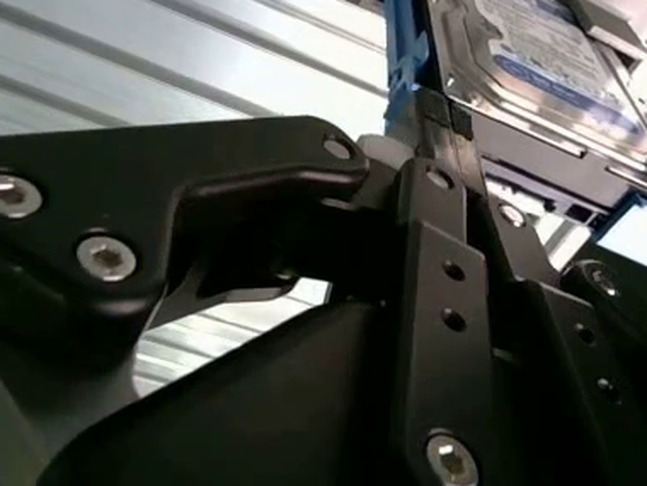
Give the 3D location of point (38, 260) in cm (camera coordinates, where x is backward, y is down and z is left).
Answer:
(-7.1, 0.2, 2.8)

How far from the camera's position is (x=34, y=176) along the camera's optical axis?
7.9cm

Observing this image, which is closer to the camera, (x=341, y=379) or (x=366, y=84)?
(x=341, y=379)

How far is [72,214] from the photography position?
0.253ft

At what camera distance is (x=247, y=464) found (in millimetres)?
66

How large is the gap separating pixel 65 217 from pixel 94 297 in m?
0.012

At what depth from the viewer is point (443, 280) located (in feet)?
0.302

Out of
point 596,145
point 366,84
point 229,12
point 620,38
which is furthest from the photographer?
point 366,84

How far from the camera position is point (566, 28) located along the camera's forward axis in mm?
267

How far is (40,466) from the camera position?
6.7 centimetres

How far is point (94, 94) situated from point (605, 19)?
257 millimetres

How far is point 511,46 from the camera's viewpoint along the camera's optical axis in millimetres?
219

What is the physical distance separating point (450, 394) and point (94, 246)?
4.2 cm

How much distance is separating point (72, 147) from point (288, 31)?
0.260 meters

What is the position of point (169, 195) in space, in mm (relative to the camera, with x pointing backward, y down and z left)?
(-87, -6, 19)

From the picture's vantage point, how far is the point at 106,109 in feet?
1.192

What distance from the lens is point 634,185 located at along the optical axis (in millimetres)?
190

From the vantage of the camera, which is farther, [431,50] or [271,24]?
[271,24]

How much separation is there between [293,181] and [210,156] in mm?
15

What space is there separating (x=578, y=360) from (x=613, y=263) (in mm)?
1538

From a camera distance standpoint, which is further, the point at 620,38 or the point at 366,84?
the point at 366,84

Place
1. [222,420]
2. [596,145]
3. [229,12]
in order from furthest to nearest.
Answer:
[229,12], [596,145], [222,420]

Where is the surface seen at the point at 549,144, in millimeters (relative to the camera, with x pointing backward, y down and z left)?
(-183, -28, -63)
